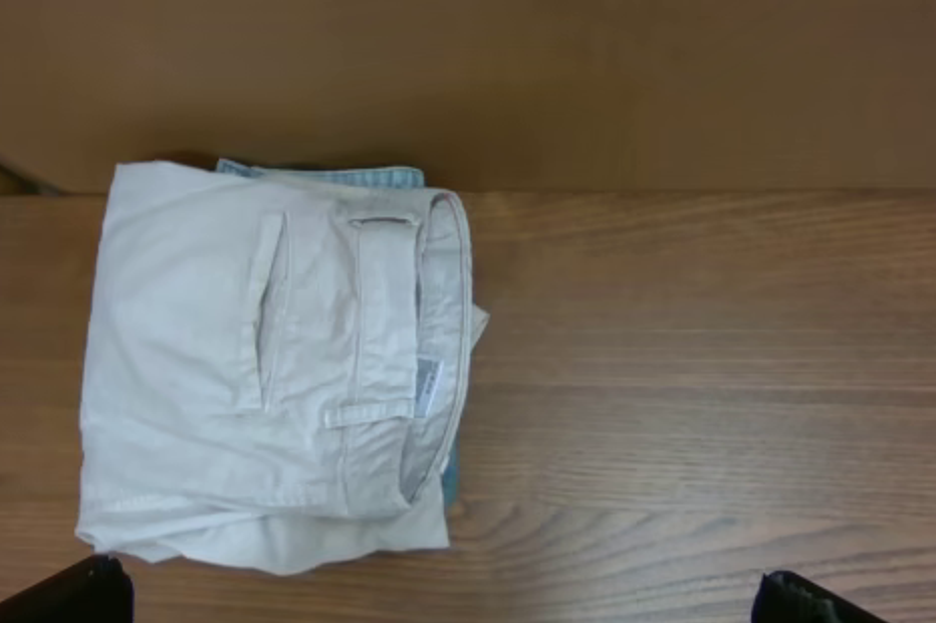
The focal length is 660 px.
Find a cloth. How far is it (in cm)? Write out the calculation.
Location: (280, 300)
Edge pixels: (256, 568), (295, 178)
Size in pixels = sqrt((295 - 256)**2 + (568 - 178)**2) = 392 px
Real size ~ 26.7 cm
Distance = focal length * real size / size in pixels = 660 * 26.7 / 392 = 45.0 cm
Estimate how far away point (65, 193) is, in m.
0.59
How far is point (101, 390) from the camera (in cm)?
43.8
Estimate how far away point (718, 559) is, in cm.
44.0
